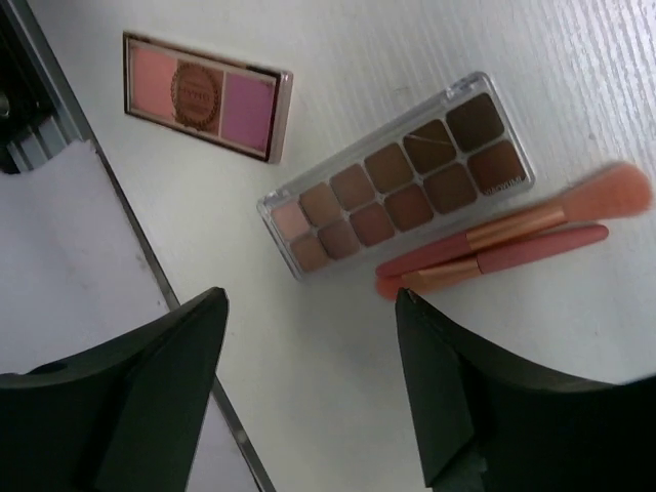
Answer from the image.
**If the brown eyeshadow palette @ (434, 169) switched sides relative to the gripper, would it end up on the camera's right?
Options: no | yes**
no

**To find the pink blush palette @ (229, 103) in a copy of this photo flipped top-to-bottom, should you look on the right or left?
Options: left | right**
left

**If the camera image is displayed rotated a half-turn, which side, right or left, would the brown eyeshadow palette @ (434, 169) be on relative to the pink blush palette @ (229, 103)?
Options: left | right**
left

